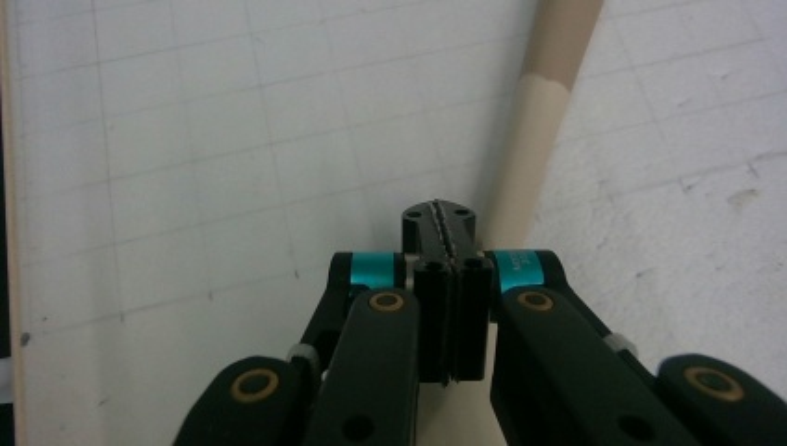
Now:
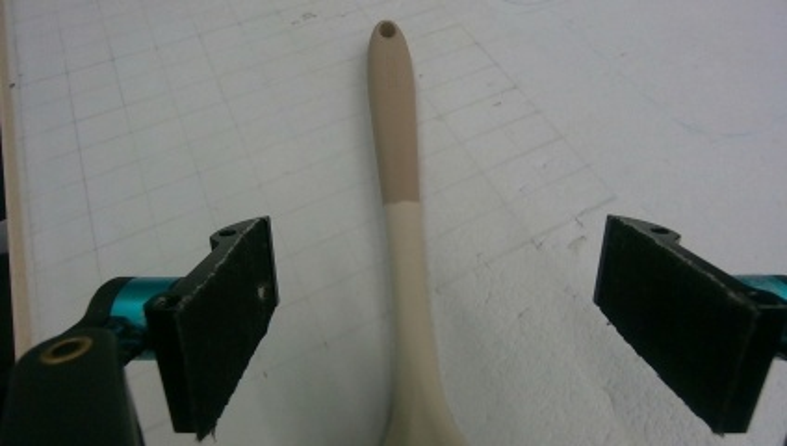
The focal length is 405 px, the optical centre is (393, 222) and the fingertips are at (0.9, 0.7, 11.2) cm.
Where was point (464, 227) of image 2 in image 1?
[592, 140]
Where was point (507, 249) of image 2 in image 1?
[643, 184]
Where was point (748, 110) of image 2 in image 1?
out of view
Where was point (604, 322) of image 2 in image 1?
[748, 310]
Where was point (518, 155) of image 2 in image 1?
[691, 53]
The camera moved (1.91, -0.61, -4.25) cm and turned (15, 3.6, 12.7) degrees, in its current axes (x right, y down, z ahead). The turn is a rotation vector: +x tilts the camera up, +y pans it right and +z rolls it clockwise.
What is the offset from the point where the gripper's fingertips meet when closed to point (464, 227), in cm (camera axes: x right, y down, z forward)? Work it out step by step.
In image 1: (592, 140)
Lens distortion: small
Corrected for the turn = (592, 140) rotated by (-15, -3.6, -12.7) degrees = (546, 211)
Disparity in x = 546 - 464 = 82 px
Pixels from centre = 546 - 393 = 153 px
Depth = (focal length × move right - pixels from centre × move ahead) / disparity = (405 × 1.91 - 153 × (-4.25)) / 82 = (773.55 - (-650.25)) / 82 = 1423.8 / 82 = 17.4 cm
Right of the camera = (x - centre x) × depth / focal length = (464 - 393) × 17.4 / 405 = 3.1 cm
Down from the camera = (y - centre y) × depth / focal length = (227 - 222) × 17.4 / 405 = 0.2 cm
From the fingertips = (right, down, depth) - fingertips = (3.1, 0.2, 17.4) - (0.9, 0.7, 11.2) = (2.2, -0.5, 6.2) cm
If I closed now, would that point be between the fingertips? no
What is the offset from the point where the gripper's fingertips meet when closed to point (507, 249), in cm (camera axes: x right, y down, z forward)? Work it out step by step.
In image 1: (643, 184)
Lens distortion: small
Corrected for the turn = (643, 184) rotated by (-15, -3.6, -12.7) degrees = (605, 240)
Disparity in x = 605 - 507 = 98 px
Pixels from centre = 605 - 393 = 212 px
Depth = (focal length × move right - pixels from centre × move ahead) / disparity = (405 × 1.91 - 212 × (-4.25)) / 98 = (773.55 - (-901)) / 98 = 1674.55 / 98 = 17.1 cm
Right of the camera = (x - centre x) × depth / focal length = (507 - 393) × 17.1 / 405 = 4.8 cm
Down from the camera = (y - centre y) × depth / focal length = (249 - 222) × 17.1 / 405 = 1.1 cm
From the fingertips = (right, down, depth) - fingertips = (4.8, 1.1, 17.1) - (0.9, 0.7, 11.2) = (3.9, 0.4, 5.9) cm
If I closed now, would that point be between the fingertips? no
